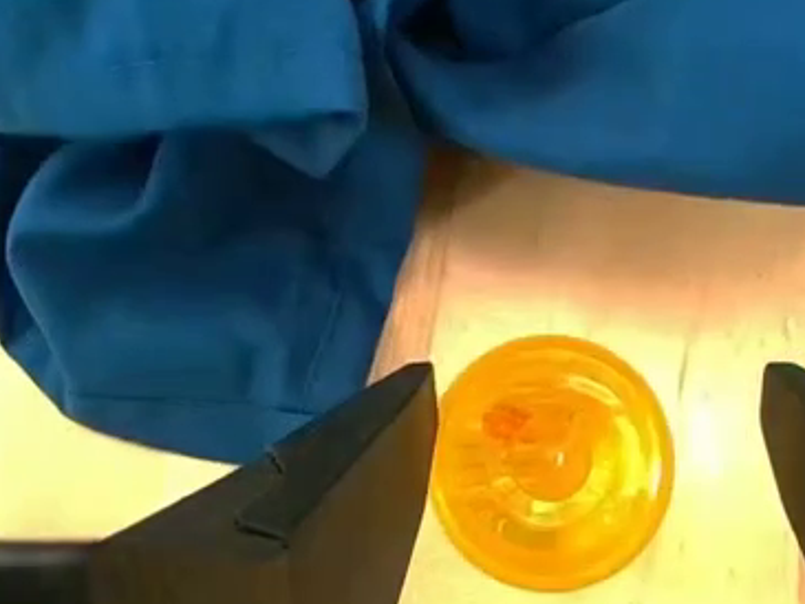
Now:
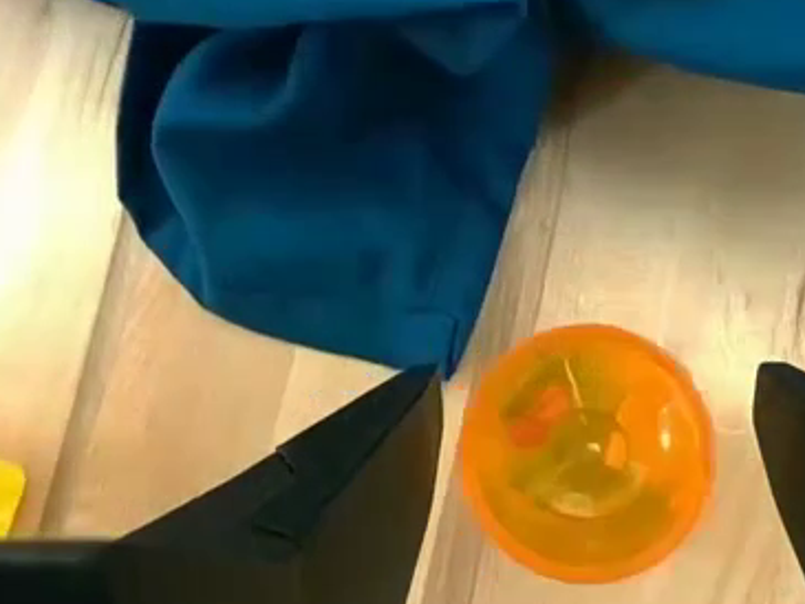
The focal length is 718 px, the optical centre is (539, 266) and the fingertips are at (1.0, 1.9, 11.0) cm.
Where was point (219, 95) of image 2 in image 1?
[76, 204]
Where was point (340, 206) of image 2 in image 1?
[209, 308]
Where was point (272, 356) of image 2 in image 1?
[140, 462]
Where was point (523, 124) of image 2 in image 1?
[398, 223]
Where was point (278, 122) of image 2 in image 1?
[138, 228]
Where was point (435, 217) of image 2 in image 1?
[309, 316]
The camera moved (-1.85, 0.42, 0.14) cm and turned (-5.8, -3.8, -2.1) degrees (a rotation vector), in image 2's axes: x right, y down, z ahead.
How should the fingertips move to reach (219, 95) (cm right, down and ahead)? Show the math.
Same point in image 1: (76, 204)
Lens distortion: small
Without the rotation = (76, 204) rotated by (5.8, 3.8, 2.1) degrees = (138, 118)
Parallax in x = 138 - 219 = -81 px
Pixels from centre = 138 - 539 = -401 px
Depth = (focal length × move right - pixels from centre × move ahead) / parallax = (718 × (-1.85) - (-401) × 0.14) / (-81) = (-1328.3 - (-56.14)) / (-81) = -1272.16 / (-81) = 15.7 cm
Right of the camera = (x - centre x) × depth / focal length = (219 - 539) × 15.7 / 718 = -7.0 cm
Down from the camera = (y - centre y) × depth / focal length = (95 - 266) × 15.7 / 718 = -3.7 cm
From the fingertips = (right, down, depth) - fingertips = (-7.0, -3.7, 15.7) - (1.0, 1.9, 11.0) = (-8.0, -5.6, 4.7) cm
Between the fingers? no
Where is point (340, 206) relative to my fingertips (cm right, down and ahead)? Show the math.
Same point in image 1: (209, 308)
Lens distortion: small
Without the rotation = (209, 308) rotated by (5.8, 3.8, 2.1) degrees = (265, 224)
Parallax in x = 265 - 340 = -75 px
Pixels from centre = 265 - 539 = -274 px
Depth = (focal length × move right - pixels from centre × move ahead) / parallax = (718 × (-1.85) - (-274) × 0.14) / (-75) = (-1328.3 - (-38.36)) / (-75) = -1289.94 / (-75) = 17.2 cm
Right of the camera = (x - centre x) × depth / focal length = (340 - 539) × 17.2 / 718 = -4.8 cm
Down from the camera = (y - centre y) × depth / focal length = (206 - 266) × 17.2 / 718 = -1.4 cm
From the fingertips = (right, down, depth) - fingertips = (-4.8, -1.4, 17.2) - (1.0, 1.9, 11.0) = (-5.8, -3.3, 6.2) cm
Between the fingers? no
